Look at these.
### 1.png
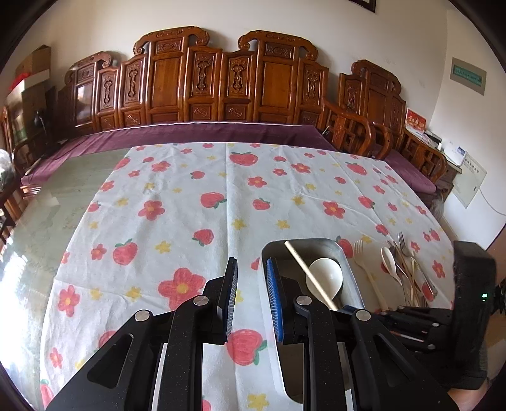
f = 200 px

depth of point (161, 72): 89 centimetres
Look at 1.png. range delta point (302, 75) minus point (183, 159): 50 centimetres
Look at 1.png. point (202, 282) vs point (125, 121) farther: point (125, 121)
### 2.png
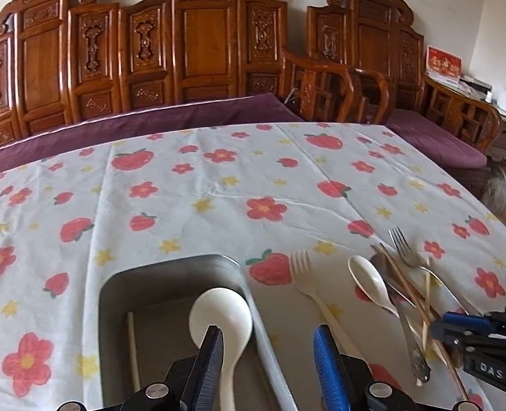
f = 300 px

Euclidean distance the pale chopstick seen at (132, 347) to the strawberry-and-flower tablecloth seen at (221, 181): 29 centimetres
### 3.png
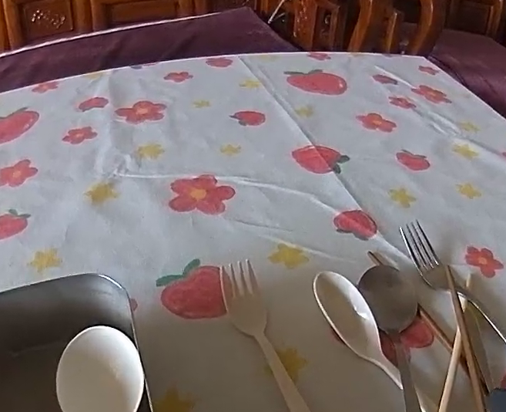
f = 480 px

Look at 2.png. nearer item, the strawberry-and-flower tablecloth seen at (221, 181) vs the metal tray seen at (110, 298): the metal tray
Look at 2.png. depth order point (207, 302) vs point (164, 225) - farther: point (164, 225)
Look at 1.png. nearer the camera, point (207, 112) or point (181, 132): point (181, 132)
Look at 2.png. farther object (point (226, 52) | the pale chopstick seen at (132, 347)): point (226, 52)
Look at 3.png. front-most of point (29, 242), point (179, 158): point (29, 242)
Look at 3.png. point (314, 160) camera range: 45 centimetres
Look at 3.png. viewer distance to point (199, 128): 49 centimetres
